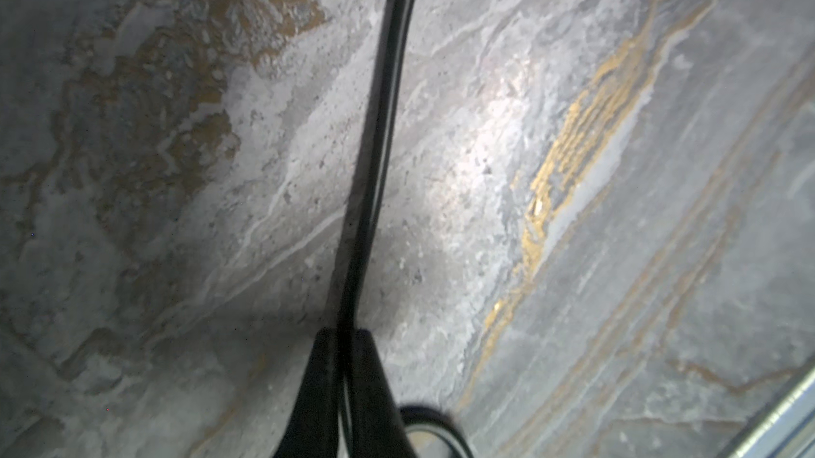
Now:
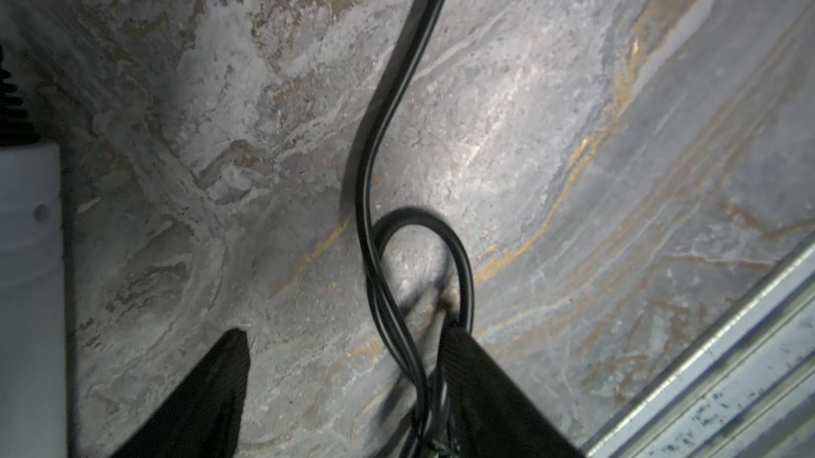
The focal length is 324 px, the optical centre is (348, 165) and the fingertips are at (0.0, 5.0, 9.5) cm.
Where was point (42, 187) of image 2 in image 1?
out of view
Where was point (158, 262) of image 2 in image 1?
out of view
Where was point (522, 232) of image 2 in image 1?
[442, 404]
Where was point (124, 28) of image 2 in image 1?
out of view
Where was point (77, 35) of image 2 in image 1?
out of view
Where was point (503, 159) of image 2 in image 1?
[405, 329]
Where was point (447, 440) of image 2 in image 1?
out of view
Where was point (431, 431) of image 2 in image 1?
out of view
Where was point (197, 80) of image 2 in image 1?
[43, 270]
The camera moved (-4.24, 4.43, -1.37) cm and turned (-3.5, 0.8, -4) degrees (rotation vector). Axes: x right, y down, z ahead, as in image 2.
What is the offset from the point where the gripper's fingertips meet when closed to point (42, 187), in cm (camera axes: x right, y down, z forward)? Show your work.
In image 1: out of view, so can't triangulate
Estimated depth ≈ 10.5 cm
Right of the camera = (x - centre x) · depth / focal length = (42 - 348) · 10.5 / 324 = -9.9 cm
Down from the camera = (y - centre y) · depth / focal length = (187 - 165) · 10.5 / 324 = 0.7 cm
Offset = (right, down, depth) - fingertips = (-9.9, 0.7, 10.5) - (0.0, 5.0, 9.5) = (-9.9, -4.3, 1.0) cm
Would the fingertips close on that exact spot? no
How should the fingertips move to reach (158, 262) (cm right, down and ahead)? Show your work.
In image 1: out of view, so can't triangulate
Estimated depth ≈ 12.9 cm
Right of the camera ≈ -7.6 cm
Down from the camera ≈ 3.6 cm
Offset = (right, down, depth) - fingertips = (-7.6, 3.6, 12.9) - (0.0, 5.0, 9.5) = (-7.6, -1.4, 3.4) cm
Would the fingertips close on that exact spot? no
